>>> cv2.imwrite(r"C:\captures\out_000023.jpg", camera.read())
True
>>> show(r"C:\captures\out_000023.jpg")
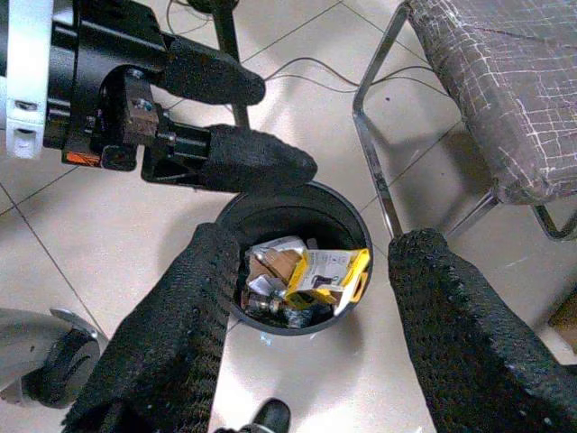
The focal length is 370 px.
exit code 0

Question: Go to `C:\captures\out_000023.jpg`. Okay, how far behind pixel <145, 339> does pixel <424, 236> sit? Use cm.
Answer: 3.5

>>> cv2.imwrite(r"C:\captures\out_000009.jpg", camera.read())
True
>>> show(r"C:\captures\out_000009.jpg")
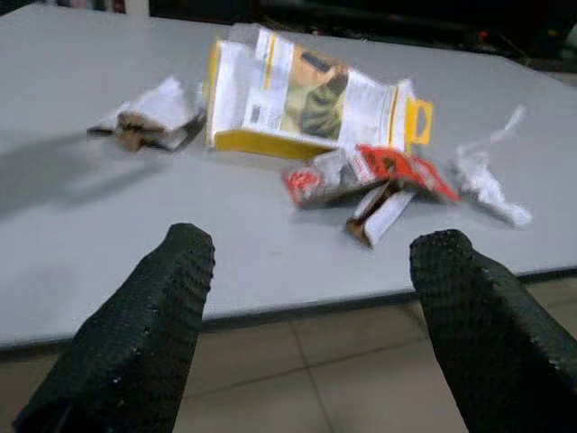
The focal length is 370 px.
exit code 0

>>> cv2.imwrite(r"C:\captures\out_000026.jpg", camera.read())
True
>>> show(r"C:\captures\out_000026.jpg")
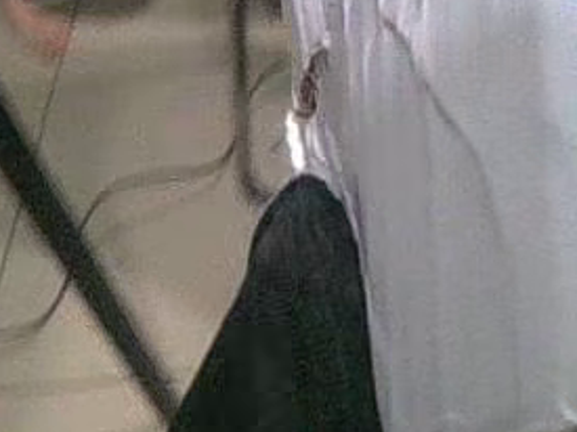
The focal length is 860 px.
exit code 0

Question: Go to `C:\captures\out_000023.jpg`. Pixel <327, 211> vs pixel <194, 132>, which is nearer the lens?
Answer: pixel <194, 132>

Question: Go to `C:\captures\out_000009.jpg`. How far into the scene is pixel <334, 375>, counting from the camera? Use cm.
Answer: 92.4

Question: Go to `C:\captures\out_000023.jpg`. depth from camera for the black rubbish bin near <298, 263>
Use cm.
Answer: 65.0

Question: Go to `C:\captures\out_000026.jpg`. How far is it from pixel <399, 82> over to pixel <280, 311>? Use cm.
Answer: 2.0

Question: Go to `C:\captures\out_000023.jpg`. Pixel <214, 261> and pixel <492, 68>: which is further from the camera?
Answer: pixel <492, 68>

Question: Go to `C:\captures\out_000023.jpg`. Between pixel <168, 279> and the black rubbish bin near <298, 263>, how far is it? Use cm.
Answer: 58.4

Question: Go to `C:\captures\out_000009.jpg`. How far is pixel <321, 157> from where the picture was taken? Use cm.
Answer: 31.0

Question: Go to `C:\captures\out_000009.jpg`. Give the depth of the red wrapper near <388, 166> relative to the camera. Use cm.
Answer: 29.6

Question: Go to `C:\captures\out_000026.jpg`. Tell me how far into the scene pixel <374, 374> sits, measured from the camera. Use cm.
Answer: 6.4

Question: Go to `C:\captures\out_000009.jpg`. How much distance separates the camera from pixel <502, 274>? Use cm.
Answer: 7.5

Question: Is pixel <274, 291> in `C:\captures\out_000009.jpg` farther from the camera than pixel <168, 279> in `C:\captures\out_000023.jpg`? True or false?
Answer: True.

